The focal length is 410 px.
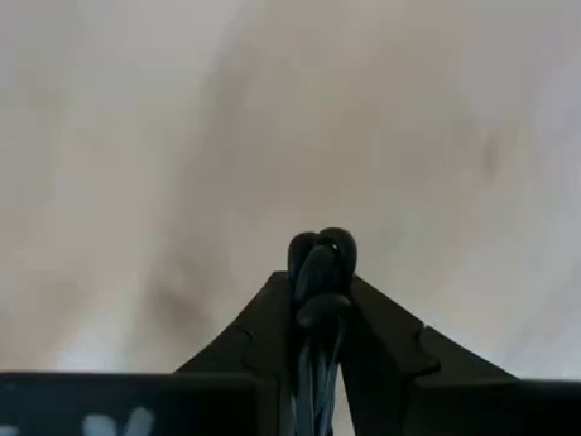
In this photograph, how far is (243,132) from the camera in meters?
0.136

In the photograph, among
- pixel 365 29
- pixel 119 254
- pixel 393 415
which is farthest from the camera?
pixel 119 254

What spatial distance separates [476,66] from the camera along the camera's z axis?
13.0cm

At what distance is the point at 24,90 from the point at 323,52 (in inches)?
3.89

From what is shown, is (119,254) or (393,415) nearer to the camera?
(393,415)

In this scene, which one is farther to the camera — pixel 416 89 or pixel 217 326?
pixel 217 326

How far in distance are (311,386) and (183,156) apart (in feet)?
0.283

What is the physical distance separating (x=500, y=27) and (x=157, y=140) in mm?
113

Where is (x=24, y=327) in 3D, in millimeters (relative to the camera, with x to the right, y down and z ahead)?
(-111, 46, 162)

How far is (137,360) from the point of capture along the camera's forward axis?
0.554ft

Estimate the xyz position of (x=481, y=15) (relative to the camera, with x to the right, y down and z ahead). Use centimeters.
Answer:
(5.7, -6.0, 12.5)

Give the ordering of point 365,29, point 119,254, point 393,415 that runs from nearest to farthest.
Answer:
point 393,415
point 365,29
point 119,254

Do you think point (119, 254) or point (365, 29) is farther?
point (119, 254)

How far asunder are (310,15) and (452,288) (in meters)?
0.110

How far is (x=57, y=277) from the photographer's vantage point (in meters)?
0.154

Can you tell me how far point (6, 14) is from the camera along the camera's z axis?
121mm

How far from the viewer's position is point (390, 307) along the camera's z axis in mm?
83

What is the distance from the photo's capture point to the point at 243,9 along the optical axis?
0.123 metres

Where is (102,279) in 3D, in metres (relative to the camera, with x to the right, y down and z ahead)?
(-0.074, 0.024, 0.155)

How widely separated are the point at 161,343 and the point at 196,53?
0.113 metres

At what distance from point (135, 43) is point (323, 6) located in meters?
0.059

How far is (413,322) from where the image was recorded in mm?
76

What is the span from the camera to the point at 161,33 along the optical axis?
0.124 m
